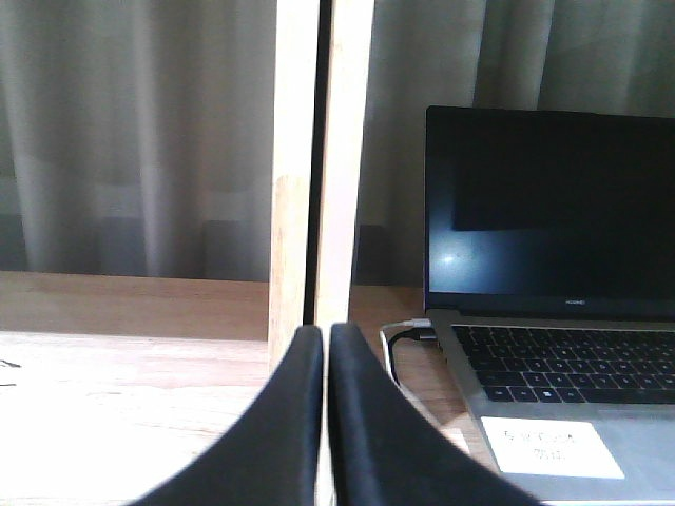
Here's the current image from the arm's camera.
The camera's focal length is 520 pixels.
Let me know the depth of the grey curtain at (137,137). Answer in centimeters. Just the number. 62.9
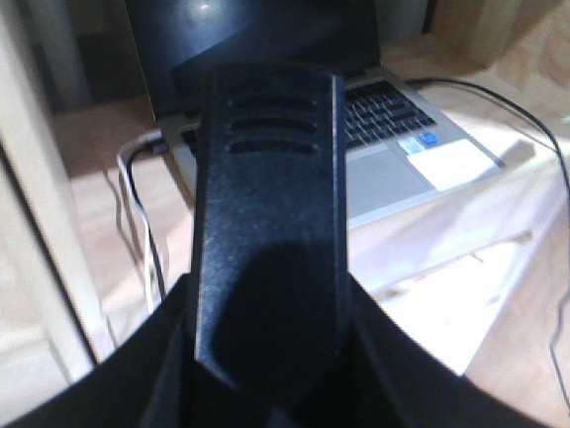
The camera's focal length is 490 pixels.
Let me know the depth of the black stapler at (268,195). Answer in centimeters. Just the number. 9.9
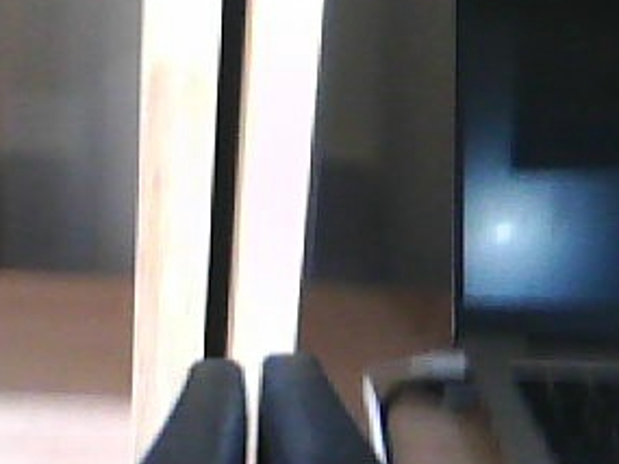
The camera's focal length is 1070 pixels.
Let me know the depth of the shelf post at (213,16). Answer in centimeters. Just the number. 23.8
